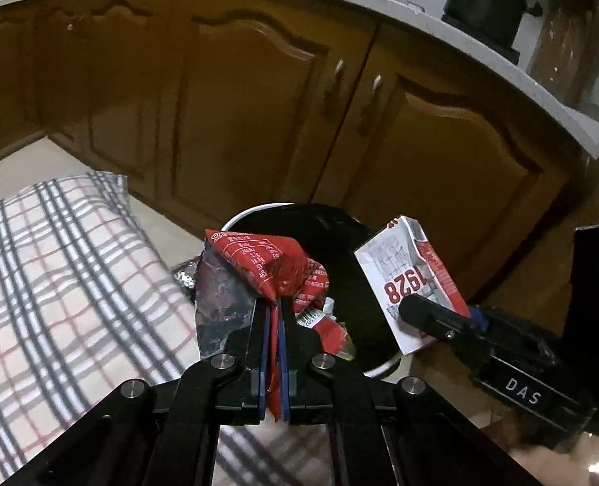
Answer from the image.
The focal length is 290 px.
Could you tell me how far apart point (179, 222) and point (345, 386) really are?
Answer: ~922 mm
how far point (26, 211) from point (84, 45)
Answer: ~813 mm
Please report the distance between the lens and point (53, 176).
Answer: Roughly 867 mm from the viewpoint.
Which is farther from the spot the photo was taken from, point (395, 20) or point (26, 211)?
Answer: I think point (395, 20).
